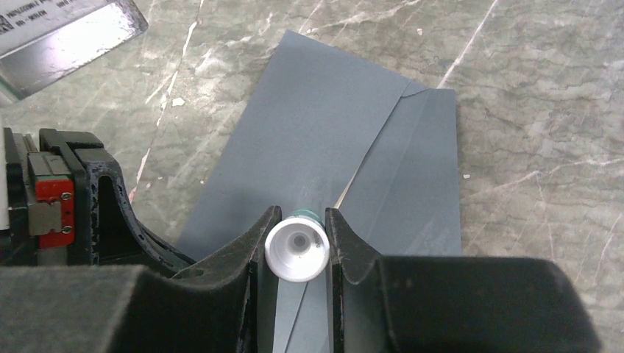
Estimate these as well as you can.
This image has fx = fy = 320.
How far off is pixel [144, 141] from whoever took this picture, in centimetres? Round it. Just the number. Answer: 22
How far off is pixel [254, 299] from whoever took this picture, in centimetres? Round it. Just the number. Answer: 8
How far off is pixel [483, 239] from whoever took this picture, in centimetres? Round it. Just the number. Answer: 20
